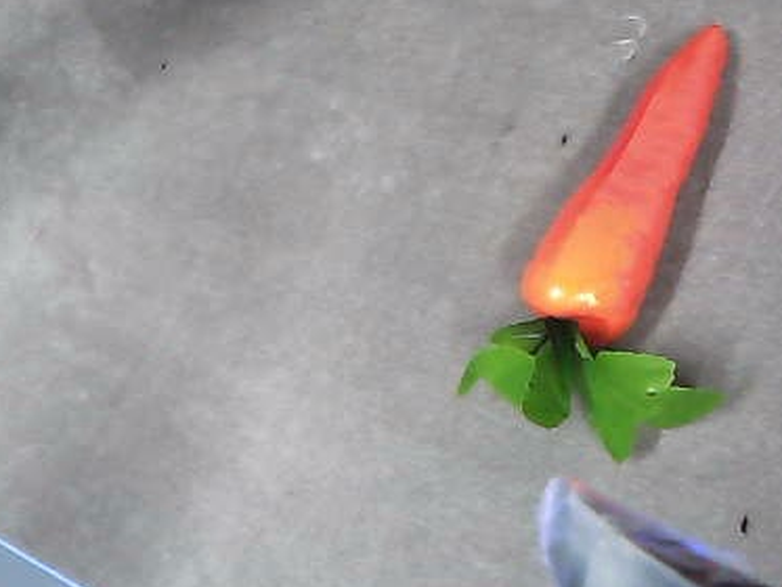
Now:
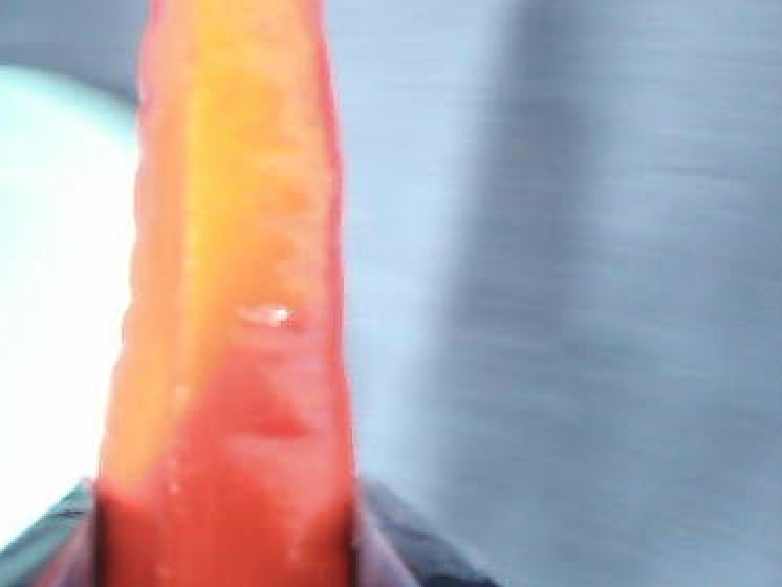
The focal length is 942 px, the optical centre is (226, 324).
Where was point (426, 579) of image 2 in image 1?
on the gripper
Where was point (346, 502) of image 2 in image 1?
moved
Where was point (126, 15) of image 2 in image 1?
out of view
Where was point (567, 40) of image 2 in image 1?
out of view
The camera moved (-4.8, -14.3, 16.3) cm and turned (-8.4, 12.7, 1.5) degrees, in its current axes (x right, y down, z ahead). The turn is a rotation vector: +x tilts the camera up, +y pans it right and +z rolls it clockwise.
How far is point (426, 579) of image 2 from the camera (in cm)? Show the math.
Match in image 1: it moves with the camera, so can't triangulate
Depth by eye ≈ 10.1 cm
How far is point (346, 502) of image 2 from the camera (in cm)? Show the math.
Match in image 1: it moved, so can't triangulate
Depth by eye ≈ 12.2 cm
